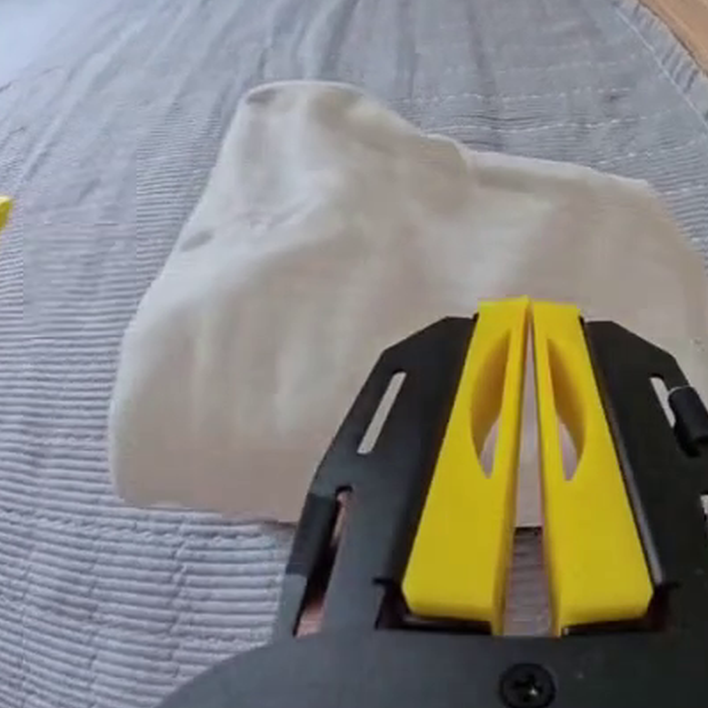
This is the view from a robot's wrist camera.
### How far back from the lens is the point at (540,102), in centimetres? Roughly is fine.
45

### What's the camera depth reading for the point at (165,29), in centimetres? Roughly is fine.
72

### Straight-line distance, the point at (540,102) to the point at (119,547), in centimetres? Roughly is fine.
53

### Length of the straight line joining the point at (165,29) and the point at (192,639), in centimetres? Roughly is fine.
85

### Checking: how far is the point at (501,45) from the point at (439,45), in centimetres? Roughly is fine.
8

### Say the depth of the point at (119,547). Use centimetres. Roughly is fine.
30

